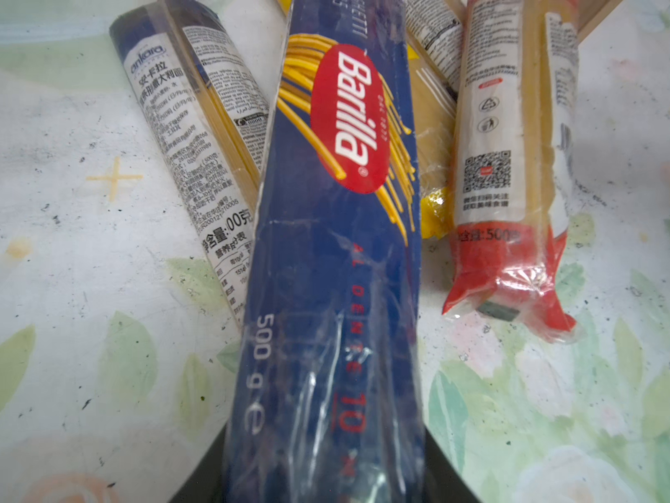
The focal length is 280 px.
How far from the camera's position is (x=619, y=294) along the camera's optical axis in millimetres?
227

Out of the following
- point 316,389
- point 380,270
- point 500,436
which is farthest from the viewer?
point 500,436

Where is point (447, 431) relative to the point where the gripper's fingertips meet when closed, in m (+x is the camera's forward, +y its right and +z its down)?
(0.080, 0.071, 0.053)

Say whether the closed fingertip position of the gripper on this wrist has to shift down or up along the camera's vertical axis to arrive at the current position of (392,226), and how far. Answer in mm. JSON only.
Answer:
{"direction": "up", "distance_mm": 56}

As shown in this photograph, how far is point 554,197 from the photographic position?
14.4 centimetres

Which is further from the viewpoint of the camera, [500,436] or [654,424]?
[654,424]

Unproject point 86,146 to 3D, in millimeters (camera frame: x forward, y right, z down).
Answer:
(183, -170, -67)

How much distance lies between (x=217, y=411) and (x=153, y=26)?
0.24m

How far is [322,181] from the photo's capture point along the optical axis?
9.1 cm

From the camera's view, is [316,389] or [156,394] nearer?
[316,389]

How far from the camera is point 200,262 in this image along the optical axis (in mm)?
176

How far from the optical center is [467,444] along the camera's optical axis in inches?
6.90

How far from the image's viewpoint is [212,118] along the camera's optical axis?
16.8 cm

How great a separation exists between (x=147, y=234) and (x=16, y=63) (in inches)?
6.41

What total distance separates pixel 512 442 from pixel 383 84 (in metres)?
0.21

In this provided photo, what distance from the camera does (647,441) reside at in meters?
0.20

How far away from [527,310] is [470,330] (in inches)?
2.40

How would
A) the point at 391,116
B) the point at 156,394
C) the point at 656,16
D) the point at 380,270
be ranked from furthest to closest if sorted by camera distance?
the point at 656,16, the point at 156,394, the point at 391,116, the point at 380,270

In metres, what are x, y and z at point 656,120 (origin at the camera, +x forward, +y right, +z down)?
(0.299, 0.330, -0.126)

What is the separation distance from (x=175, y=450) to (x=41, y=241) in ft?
0.46

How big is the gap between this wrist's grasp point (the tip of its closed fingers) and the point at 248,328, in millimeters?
43

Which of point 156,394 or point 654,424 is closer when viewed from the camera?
point 156,394

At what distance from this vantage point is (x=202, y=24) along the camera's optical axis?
196mm

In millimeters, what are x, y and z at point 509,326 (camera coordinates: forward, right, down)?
(203, 121, 48)

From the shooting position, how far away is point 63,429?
0.14m

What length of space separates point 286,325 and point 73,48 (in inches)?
11.11

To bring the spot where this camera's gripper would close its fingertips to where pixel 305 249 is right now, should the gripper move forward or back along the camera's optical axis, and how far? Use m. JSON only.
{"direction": "back", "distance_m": 0.017}
